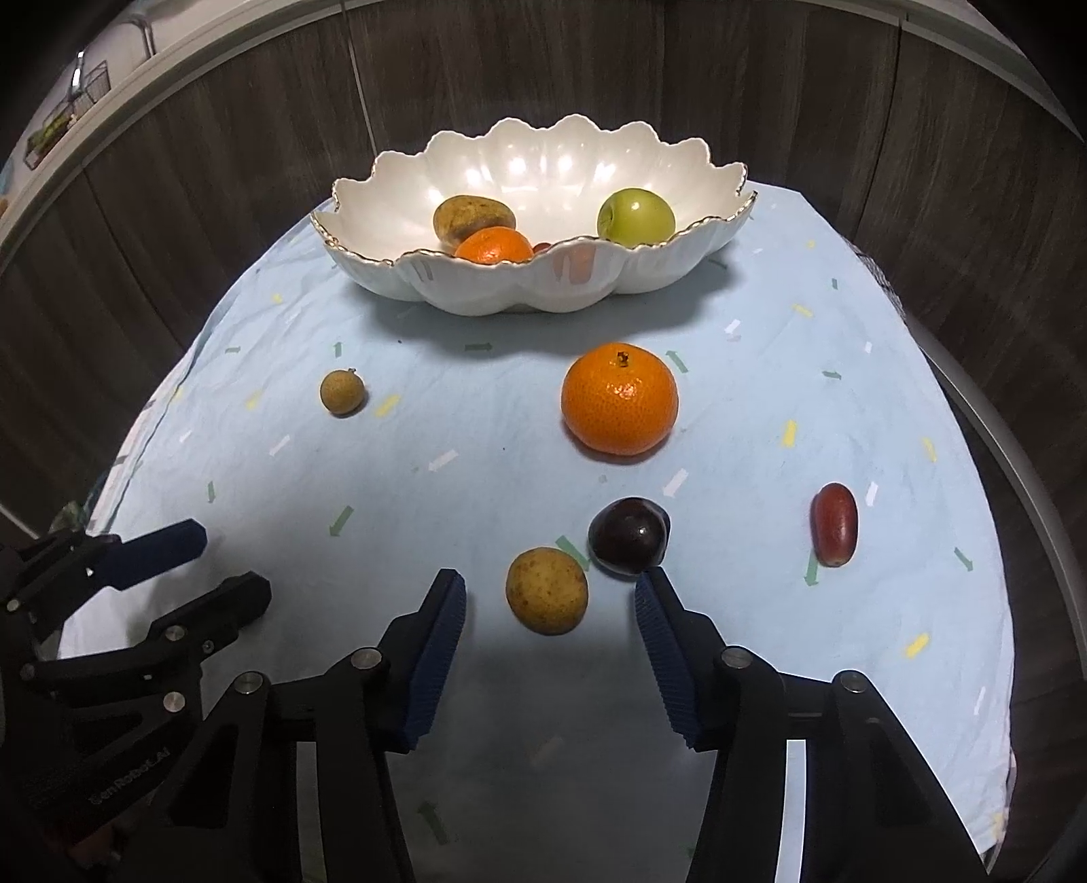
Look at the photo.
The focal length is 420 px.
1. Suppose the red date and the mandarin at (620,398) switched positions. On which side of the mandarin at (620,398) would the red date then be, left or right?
left
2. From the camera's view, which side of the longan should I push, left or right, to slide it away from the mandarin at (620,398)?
right
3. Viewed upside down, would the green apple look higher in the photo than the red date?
no
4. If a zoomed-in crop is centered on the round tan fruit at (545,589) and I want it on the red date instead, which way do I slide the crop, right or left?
right
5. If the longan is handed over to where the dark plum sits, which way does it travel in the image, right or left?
right
